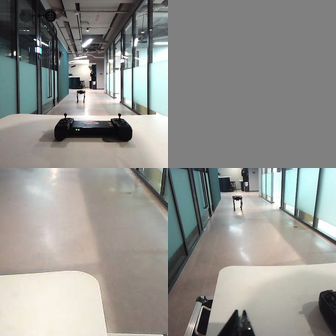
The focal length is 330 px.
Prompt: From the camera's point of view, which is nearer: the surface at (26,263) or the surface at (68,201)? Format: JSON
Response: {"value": "surface at (26,263)"}

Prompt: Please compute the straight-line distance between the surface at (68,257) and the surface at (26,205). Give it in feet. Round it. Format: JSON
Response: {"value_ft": 3}

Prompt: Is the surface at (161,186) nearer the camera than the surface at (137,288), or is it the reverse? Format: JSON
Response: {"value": "surface at (137,288)"}

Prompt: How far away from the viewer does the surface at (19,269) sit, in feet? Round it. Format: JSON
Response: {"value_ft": 6}

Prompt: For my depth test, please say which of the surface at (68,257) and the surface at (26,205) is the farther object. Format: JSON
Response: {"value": "surface at (26,205)"}

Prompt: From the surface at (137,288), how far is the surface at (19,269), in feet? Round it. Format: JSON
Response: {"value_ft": 2}

